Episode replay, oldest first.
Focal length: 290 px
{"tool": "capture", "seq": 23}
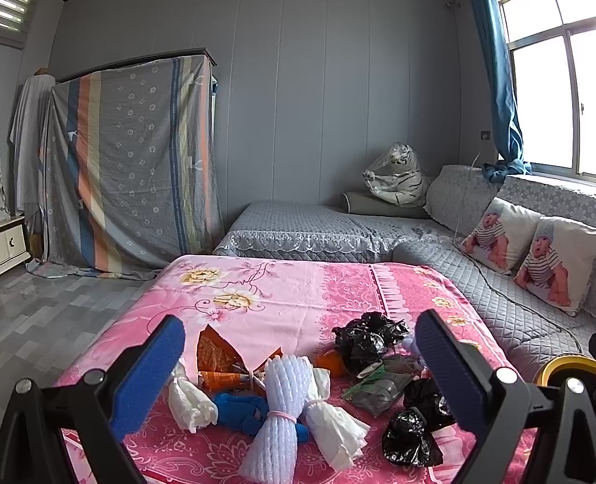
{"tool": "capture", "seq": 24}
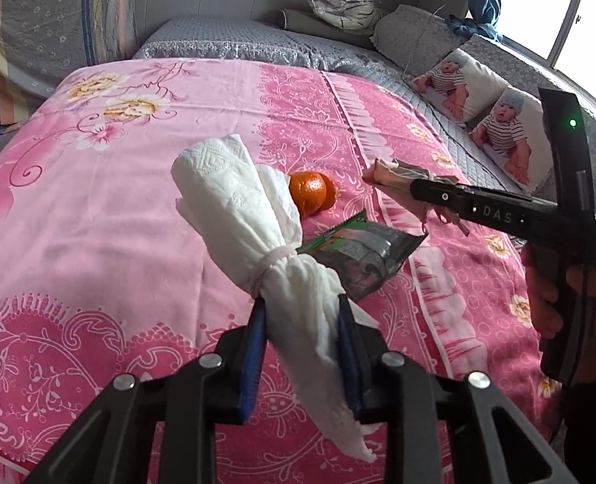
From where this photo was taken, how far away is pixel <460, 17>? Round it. 4 feet
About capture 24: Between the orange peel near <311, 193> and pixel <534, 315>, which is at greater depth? the orange peel near <311, 193>
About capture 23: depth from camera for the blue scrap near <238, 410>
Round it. 1 foot
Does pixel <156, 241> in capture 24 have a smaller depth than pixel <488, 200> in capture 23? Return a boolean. true
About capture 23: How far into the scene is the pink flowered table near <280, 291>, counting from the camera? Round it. 2 feet
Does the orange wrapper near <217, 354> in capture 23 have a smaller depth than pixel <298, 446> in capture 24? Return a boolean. false
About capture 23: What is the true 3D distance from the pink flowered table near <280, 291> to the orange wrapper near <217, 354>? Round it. 1 foot
